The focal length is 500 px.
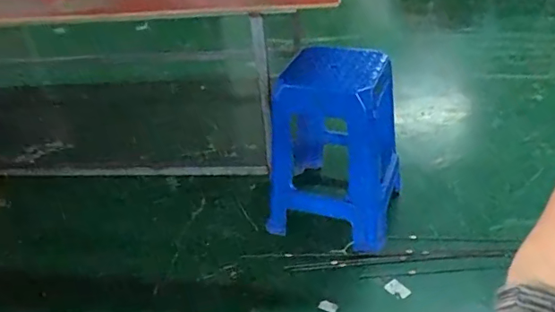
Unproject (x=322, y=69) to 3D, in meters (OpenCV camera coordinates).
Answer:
(0.135, -0.258, 1.488)

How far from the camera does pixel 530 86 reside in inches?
95.62

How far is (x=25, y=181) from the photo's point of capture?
1.852 m

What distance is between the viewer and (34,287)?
6.316 ft

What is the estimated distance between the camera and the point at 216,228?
5.610ft

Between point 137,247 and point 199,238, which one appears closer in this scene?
point 199,238

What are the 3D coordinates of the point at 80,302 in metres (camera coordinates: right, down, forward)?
(-0.790, 0.586, 1.994)

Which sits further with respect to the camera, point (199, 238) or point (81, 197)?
point (81, 197)

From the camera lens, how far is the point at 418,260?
153.6 centimetres

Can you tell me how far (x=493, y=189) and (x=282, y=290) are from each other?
882mm

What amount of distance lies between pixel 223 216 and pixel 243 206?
0.253 feet

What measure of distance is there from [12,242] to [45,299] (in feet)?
0.826

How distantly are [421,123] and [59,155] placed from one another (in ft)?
5.048

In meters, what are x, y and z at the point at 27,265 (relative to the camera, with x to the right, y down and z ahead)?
(-0.962, 0.422, 1.914)

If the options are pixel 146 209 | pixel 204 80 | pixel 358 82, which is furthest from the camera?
pixel 204 80

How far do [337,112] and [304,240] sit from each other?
1.438ft

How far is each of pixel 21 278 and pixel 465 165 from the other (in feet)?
5.819

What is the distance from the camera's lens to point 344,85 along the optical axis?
54.89 inches

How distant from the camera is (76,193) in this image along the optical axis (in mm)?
1879

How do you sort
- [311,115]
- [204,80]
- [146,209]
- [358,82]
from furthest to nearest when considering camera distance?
[204,80], [146,209], [311,115], [358,82]

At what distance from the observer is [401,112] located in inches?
84.56

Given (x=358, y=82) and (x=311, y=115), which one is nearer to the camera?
(x=358, y=82)

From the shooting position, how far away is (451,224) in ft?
5.548
